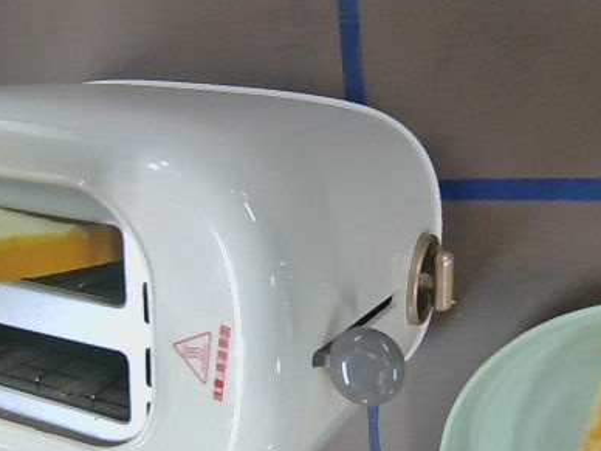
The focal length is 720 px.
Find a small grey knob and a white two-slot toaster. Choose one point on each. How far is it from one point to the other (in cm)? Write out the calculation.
Small grey knob: at (367, 366), depth ≈ 20.8 cm
White two-slot toaster: at (274, 214), depth ≈ 19.8 cm
Difference in the image plane ≈ 5.0 cm
Depth difference = 20.8 - 19.8 = 1.0 cm
Total distance = √(difference in the image plane² + depth difference²) = √(5.0² + 1.0²) = 5.1 cm
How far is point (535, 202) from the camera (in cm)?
31.9
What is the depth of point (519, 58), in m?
0.300
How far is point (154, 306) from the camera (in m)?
0.215
